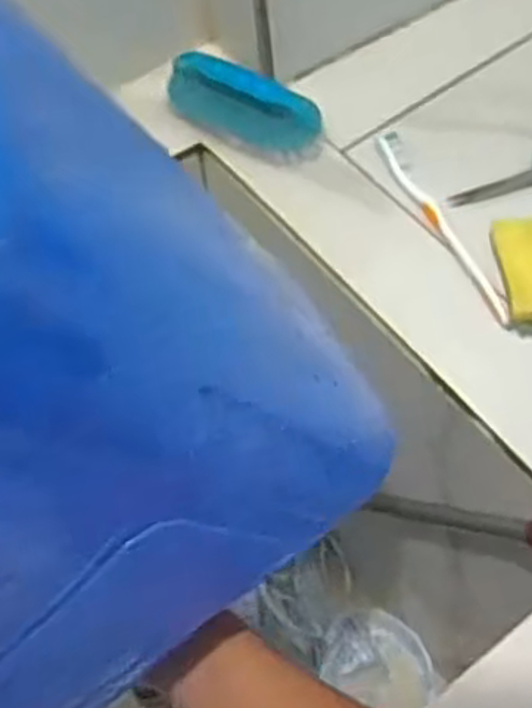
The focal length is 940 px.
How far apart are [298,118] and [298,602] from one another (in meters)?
0.477

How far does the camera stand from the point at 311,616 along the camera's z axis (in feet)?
2.971

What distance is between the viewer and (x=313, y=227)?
2.111 ft

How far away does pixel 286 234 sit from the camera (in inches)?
25.25

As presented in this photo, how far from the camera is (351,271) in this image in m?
0.628

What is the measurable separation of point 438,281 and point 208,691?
11.63 inches

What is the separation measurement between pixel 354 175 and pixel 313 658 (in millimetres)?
443

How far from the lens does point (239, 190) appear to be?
2.208ft

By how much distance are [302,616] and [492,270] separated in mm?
448

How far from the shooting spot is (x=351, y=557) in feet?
3.009

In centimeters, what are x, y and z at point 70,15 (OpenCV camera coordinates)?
(-13.2, -23.1, 65.8)

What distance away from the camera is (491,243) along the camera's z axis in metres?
0.606

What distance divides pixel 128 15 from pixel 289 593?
545 millimetres

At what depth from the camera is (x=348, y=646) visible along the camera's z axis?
0.862 meters

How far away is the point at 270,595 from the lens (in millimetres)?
900

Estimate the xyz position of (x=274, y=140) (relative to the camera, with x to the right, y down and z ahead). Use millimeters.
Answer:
(7, -150, 668)

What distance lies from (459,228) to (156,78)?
0.836ft

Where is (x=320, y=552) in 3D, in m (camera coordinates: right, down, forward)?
(0.056, 0.200, 0.935)
